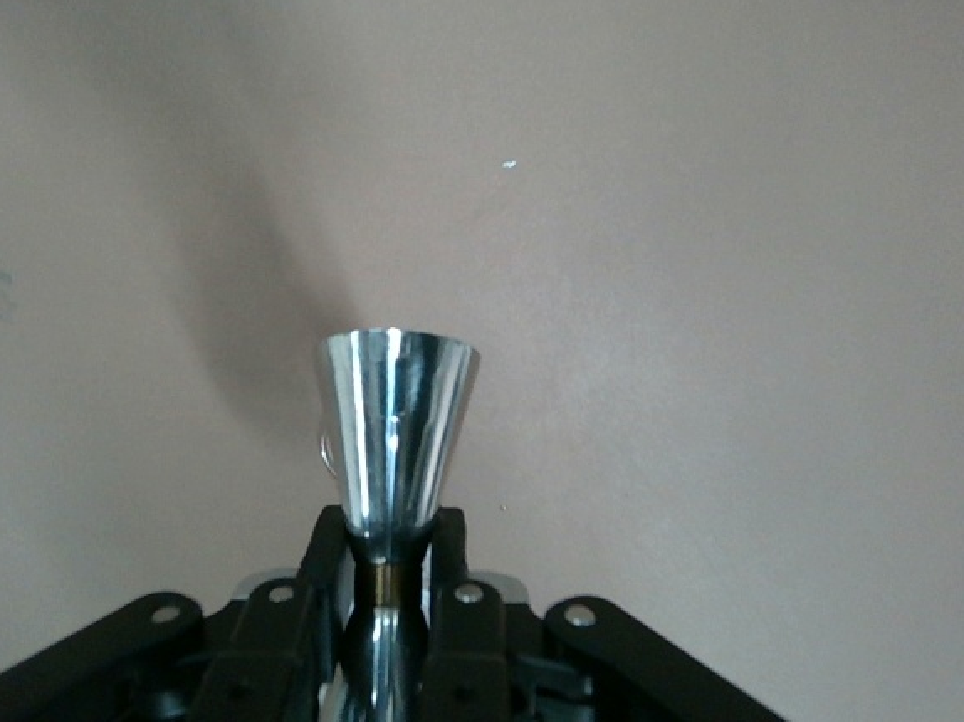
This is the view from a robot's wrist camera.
The width of the shiny silver metal cone near column 395, row 385 is 1.2 in.
